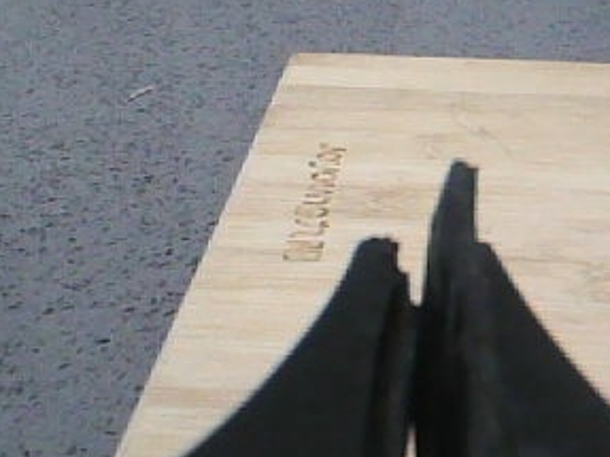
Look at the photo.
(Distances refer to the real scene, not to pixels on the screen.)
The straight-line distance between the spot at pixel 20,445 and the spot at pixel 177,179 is 4.9 inches.
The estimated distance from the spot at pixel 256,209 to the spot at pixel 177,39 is 7.8 inches.
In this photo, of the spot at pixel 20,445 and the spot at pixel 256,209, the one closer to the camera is the spot at pixel 20,445.
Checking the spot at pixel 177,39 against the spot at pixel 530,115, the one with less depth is the spot at pixel 530,115.
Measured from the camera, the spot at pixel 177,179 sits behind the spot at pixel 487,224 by 2.5 inches.
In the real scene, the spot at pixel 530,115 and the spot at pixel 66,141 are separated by 6.4 inches, point to point.
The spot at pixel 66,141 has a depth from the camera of 15.0 inches.
